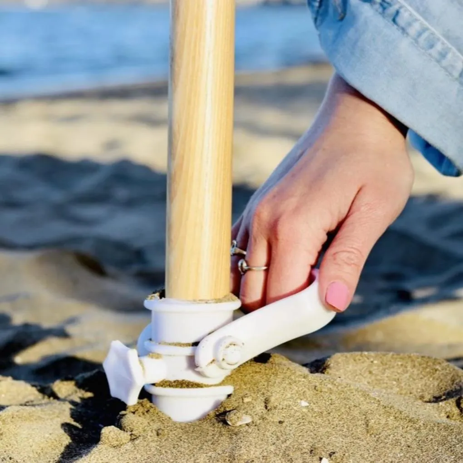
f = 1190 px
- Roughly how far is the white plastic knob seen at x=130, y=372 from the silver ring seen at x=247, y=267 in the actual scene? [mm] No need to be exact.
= 98
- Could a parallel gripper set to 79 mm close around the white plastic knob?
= yes
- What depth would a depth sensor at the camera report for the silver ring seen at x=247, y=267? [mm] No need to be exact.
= 724
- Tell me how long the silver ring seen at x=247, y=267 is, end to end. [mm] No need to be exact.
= 18
